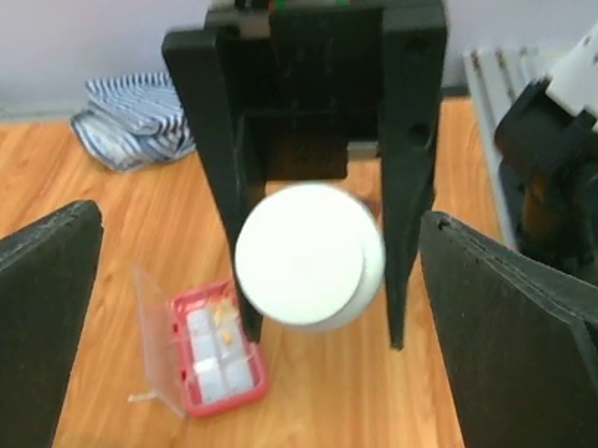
Question: How much is the width of the white cap? Use cm. Just the number.
Answer: 4.8

Question: In this image, which is closer: the pink translucent box or the white cap?
Answer: white cap

Question: Give me the direct distance from the pink translucent box near column 206, row 370 to the striped cloth near column 131, row 125. Use cm. Just the number.
Answer: 33.0

